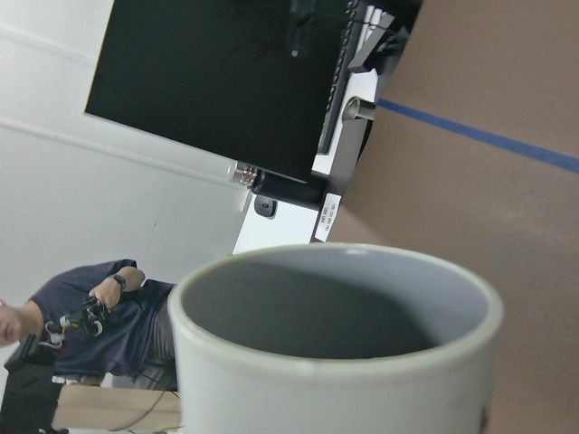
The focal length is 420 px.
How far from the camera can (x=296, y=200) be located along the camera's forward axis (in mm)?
730

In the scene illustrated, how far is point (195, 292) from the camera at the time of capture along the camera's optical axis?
12.8 cm

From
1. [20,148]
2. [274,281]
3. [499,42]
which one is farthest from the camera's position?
[20,148]

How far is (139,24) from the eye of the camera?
51.2 cm

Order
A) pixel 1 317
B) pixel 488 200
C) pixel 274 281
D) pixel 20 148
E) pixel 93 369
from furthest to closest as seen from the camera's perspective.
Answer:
pixel 20 148, pixel 93 369, pixel 1 317, pixel 488 200, pixel 274 281

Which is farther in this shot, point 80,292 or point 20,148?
point 20,148

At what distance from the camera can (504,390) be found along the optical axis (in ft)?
1.036

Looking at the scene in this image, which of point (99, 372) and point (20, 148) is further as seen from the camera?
point (20, 148)

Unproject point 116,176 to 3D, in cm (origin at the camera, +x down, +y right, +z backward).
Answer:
(-21.6, -96.8, -232.3)

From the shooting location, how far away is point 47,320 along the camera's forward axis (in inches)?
65.18

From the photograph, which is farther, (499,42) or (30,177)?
(30,177)

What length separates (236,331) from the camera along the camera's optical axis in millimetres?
141

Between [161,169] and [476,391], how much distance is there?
8.014 ft

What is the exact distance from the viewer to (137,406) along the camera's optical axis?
1.391 m

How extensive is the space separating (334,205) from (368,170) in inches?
5.61

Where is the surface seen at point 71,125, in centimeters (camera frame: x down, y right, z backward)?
(-46.9, -113.4, -216.7)

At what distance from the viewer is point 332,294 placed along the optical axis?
0.514ft

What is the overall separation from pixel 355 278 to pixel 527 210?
0.243 metres

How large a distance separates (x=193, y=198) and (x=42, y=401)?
1420mm

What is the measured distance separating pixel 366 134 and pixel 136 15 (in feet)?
1.168

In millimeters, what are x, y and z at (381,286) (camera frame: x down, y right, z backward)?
(26, 33, -155)

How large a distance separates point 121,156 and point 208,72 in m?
1.933

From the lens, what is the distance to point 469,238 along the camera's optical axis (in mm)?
380
